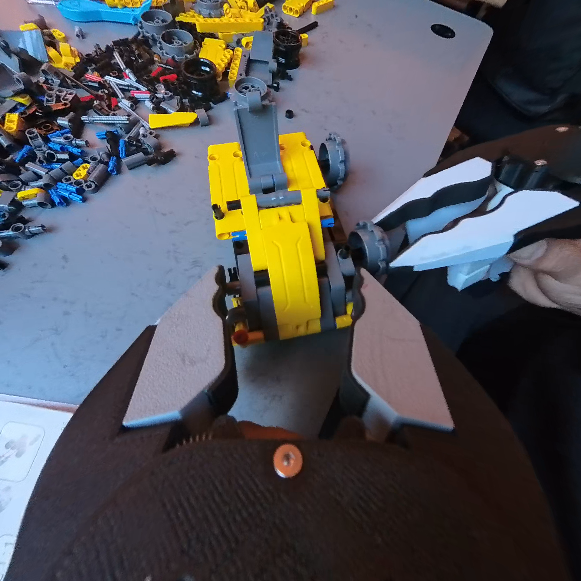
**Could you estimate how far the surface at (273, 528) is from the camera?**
The scene depth at the surface at (273, 528) is 4.1 centimeters.

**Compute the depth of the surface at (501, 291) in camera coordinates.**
The z-distance from the camera to the surface at (501, 291) is 28.4 centimeters.

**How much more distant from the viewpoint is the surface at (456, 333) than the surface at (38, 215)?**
The offset in depth of the surface at (456, 333) relative to the surface at (38, 215) is 9.9 centimeters.

